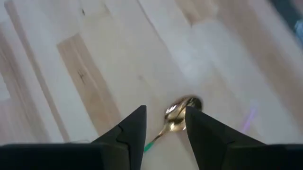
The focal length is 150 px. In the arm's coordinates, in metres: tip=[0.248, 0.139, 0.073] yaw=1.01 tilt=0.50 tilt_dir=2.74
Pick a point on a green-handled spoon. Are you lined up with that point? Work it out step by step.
Green-handled spoon: at (179, 113)
Where the gripper would land: (166, 109)
Gap right in the image ≈ 0.016 m
Gap up in the image ≈ -0.004 m
Image right, in the arm's axes = (cos(yaw), sin(yaw)) = (cos(1.01), sin(1.01)) = (0.532, 0.847)
Image up, in the arm's axes = (-sin(yaw), cos(yaw)) = (-0.847, 0.532)
Move = gap right × image right + gap up × image up = 0.016 × (0.532, 0.847) + (-0.004) × (-0.847, 0.532) = (0.012, 0.011) m
Goal = tip + move = (0.248, 0.139) + (0.012, 0.011) = (0.260, 0.150) m
Distance to move = √(0.012² + 0.011²) = 0.016 m
Lined up (within 0.02 m)? 0.016 < 0.02, so yes
